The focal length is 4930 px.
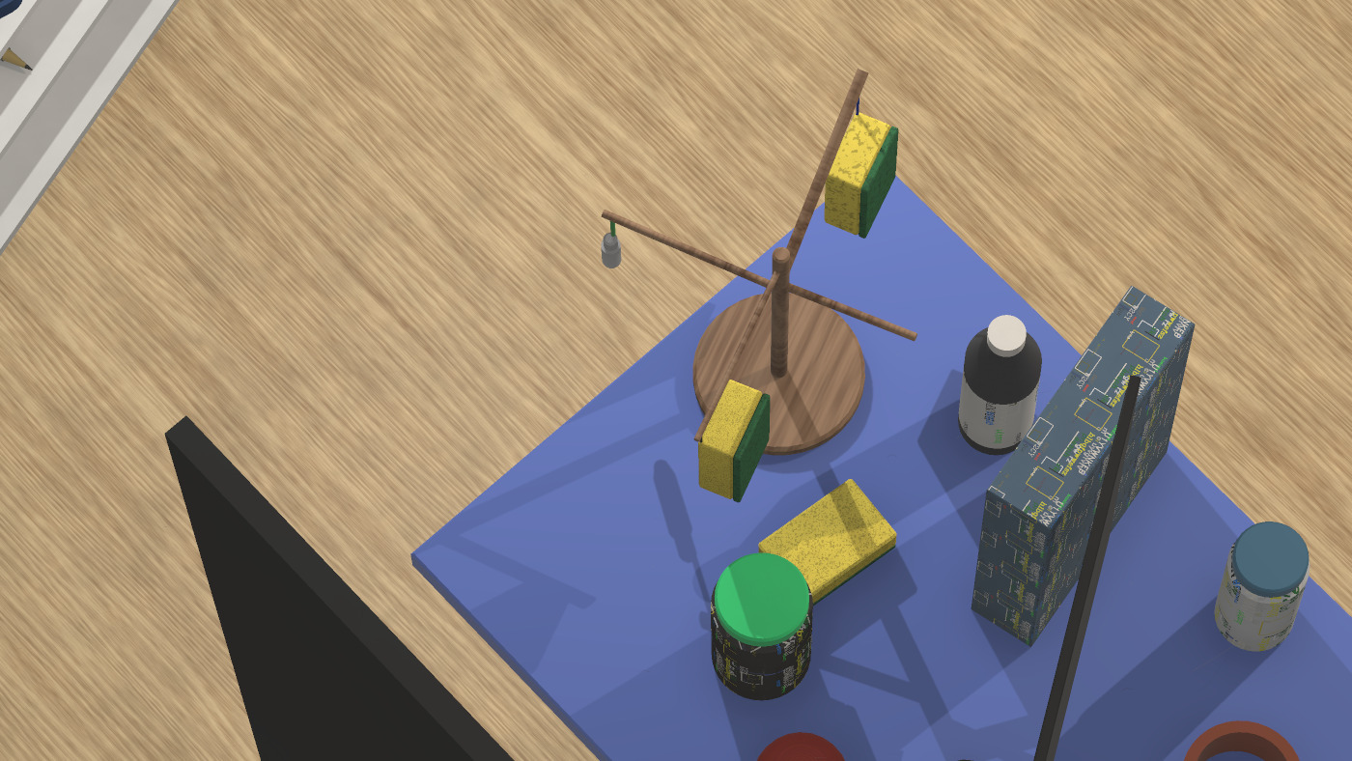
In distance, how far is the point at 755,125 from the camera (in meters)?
5.101

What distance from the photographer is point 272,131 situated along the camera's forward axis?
16.748 ft

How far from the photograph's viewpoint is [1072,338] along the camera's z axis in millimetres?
5007

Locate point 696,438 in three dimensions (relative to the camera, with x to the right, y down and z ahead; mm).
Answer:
(16, 44, 3739)

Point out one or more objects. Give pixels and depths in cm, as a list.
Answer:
- sponge (832, 539): 392.6 cm
- jar (761, 627): 378.0 cm

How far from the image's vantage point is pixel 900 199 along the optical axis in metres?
4.068

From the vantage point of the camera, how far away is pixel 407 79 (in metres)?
5.125

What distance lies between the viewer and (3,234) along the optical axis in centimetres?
505.1

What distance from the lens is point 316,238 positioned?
5.059m

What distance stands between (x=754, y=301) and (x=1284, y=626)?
51.0 centimetres

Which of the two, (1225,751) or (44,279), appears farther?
(44,279)

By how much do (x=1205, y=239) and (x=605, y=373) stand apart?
0.631m

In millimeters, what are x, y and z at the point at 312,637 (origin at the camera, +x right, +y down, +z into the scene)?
(-258, 183, 3498)

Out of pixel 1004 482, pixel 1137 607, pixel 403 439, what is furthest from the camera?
pixel 403 439

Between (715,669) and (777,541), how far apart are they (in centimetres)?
11.5

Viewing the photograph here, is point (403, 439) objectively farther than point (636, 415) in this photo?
Yes

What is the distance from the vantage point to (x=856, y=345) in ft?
13.137

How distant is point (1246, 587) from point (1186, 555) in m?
0.152
